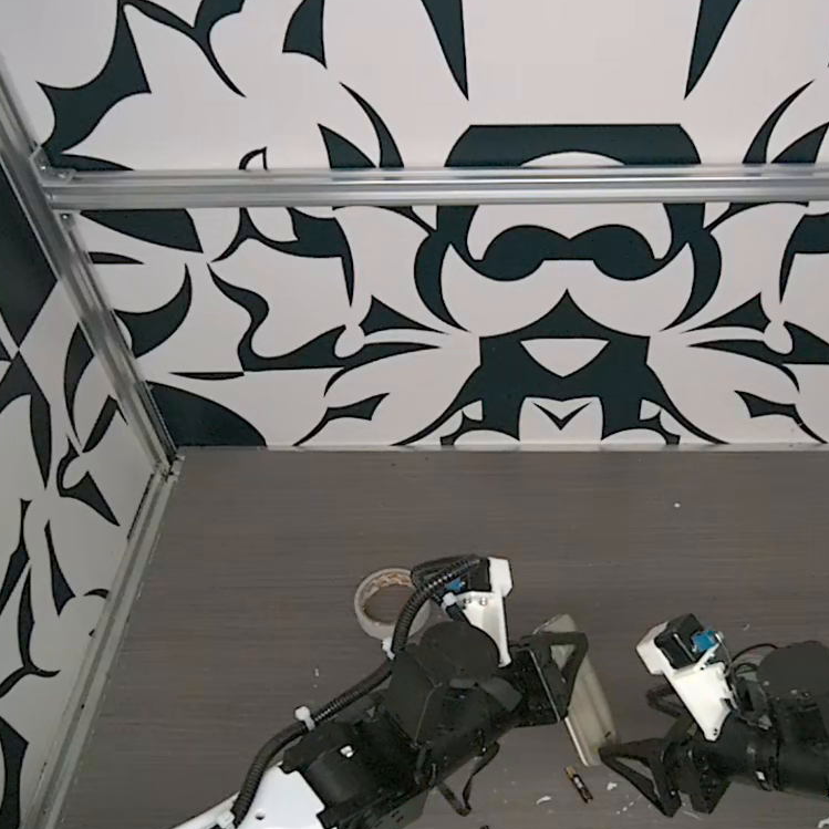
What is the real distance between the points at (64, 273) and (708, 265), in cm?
78.6
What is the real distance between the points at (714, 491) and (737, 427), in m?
0.101
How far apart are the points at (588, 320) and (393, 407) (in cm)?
30.9
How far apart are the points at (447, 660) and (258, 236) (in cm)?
68.6
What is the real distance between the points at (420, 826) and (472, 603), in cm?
17.7
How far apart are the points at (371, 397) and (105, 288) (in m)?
0.360
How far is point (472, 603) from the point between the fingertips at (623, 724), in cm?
18.1
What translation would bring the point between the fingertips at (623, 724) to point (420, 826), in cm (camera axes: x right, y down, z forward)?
-16.0, 3.8, -15.1
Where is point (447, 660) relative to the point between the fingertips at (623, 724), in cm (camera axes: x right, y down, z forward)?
-13.8, -8.3, -17.8
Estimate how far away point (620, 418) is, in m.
1.232
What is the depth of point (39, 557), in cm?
98.1
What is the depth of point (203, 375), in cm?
117.6
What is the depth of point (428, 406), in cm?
121.2
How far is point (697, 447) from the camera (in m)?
1.270
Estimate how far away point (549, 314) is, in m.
1.106
